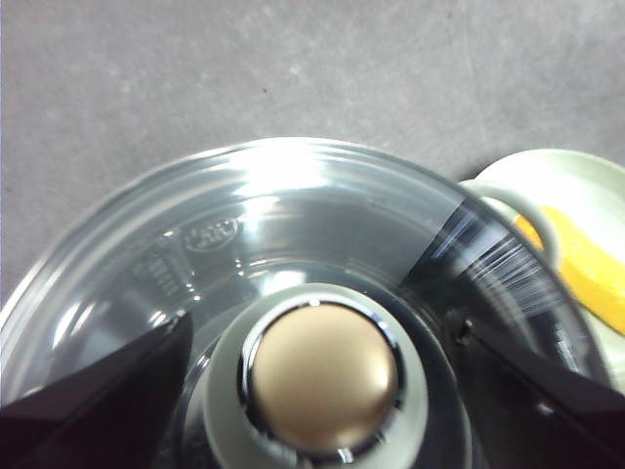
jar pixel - not in this picture
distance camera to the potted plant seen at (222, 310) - potted plant not visible
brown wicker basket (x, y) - no brown wicker basket visible
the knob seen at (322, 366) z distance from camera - 0.121 m
